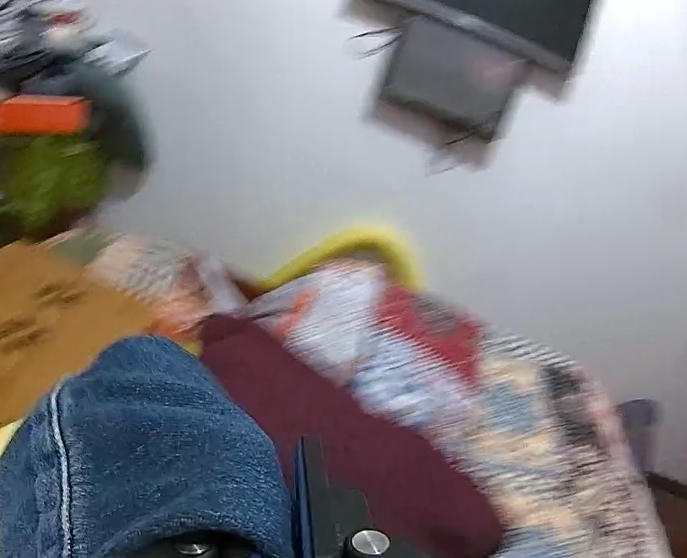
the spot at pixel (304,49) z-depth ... 141.8 cm.
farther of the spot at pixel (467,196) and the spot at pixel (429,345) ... The spot at pixel (467,196).
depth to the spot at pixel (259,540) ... 7.4 cm.
